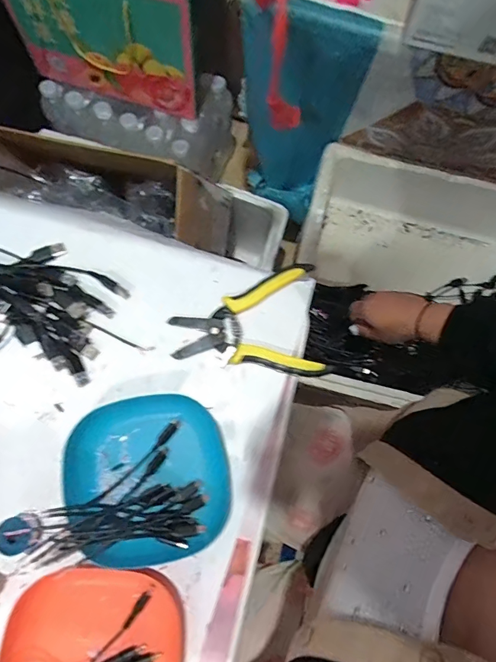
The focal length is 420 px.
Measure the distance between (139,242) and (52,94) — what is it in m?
0.583

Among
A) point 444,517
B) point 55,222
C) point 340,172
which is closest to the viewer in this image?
point 444,517

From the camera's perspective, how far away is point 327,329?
2.355ft

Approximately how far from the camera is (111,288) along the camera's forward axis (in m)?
0.435

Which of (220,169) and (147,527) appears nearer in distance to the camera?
(147,527)

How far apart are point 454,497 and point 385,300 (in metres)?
0.340

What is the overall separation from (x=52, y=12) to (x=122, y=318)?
58.5 centimetres

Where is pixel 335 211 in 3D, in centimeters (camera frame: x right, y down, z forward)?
(18.3, -24.9, 87.6)

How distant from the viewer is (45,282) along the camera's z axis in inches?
16.69

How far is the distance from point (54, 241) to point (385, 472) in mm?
392

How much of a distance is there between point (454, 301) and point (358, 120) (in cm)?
39.0

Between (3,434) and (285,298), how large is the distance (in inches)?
12.07

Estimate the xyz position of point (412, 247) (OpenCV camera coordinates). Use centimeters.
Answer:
(34.7, -17.5, 88.5)

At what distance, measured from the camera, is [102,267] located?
441 mm

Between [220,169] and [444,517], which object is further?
[220,169]

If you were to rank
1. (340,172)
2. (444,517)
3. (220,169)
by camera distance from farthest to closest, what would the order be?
(220,169) > (340,172) > (444,517)

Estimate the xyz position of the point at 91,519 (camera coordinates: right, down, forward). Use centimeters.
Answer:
(-13.4, 16.1, 36.1)

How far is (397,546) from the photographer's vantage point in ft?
0.915

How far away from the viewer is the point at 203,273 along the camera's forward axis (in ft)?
1.477

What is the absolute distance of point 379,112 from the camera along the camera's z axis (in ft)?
2.123

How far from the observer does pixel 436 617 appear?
232 mm

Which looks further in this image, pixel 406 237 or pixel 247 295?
pixel 406 237

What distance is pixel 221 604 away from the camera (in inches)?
14.57
